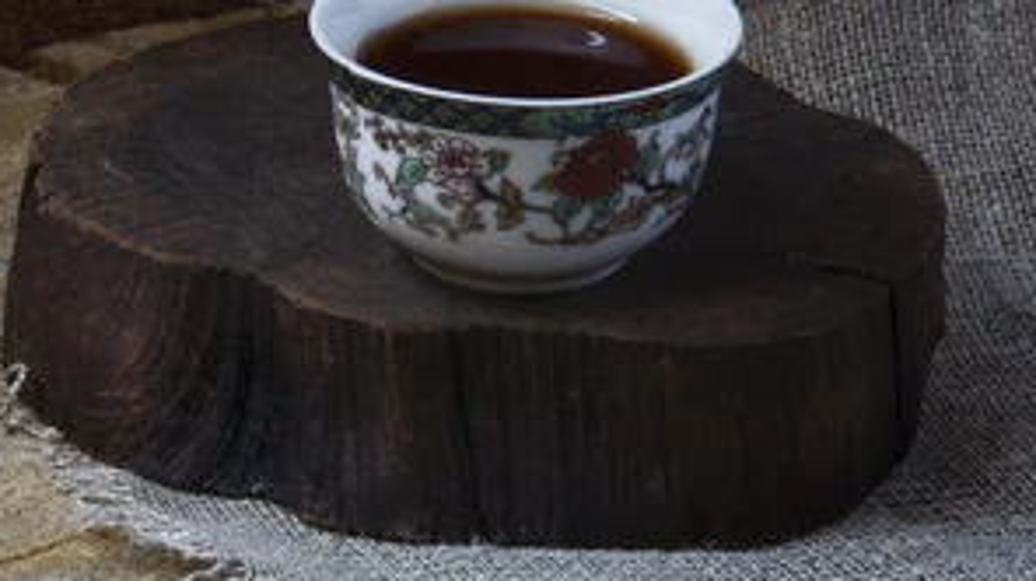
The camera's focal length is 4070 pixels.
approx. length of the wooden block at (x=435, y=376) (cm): 17.0
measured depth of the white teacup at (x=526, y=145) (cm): 72.6
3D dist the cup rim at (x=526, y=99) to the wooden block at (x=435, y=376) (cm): 5.2
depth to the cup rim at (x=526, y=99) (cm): 73.1
